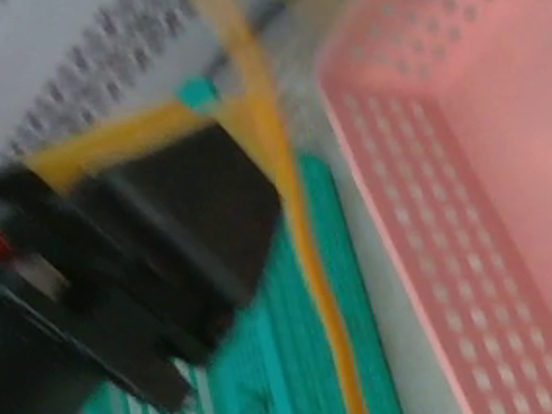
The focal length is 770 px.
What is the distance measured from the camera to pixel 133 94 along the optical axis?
29.18 inches

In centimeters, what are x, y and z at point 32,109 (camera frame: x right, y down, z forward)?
(-21.9, -8.8, 74.7)

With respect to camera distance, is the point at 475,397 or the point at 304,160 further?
the point at 304,160

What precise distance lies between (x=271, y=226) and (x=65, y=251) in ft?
0.190

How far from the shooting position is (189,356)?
227 millimetres

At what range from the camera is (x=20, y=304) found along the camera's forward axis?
21.1cm

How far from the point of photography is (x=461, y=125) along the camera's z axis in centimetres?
42.6

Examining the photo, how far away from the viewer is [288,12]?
2.016 ft

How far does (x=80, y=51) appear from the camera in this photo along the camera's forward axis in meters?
0.661

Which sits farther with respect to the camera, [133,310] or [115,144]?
[115,144]

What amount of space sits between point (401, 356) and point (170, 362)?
27.0cm

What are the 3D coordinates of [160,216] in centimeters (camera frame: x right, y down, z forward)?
(-3.0, 0.3, 21.2)

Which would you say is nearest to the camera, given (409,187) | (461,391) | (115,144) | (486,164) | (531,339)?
(115,144)

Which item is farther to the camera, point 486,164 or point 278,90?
point 278,90

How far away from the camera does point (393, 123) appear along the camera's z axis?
1.347 ft

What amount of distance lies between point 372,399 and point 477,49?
210 mm

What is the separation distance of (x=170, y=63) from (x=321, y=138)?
0.210 meters

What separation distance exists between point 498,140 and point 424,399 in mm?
160

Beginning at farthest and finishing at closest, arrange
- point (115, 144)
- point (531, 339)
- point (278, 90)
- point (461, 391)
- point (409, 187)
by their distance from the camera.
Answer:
point (278, 90), point (409, 187), point (531, 339), point (461, 391), point (115, 144)

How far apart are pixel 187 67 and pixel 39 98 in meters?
0.135

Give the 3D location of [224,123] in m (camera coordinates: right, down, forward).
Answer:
(-0.014, -0.024, 0.228)

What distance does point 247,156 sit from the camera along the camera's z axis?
0.231 m

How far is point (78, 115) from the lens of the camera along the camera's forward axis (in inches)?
30.14
